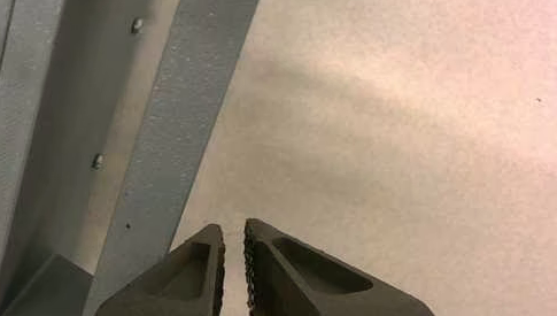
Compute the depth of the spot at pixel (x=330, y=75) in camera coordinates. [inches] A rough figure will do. 7
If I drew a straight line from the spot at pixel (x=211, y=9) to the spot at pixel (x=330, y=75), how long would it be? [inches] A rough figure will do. 4
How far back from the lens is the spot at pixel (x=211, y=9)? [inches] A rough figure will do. 4
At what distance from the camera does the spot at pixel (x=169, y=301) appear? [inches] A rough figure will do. 3
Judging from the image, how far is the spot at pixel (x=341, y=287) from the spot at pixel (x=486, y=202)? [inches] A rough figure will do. 5
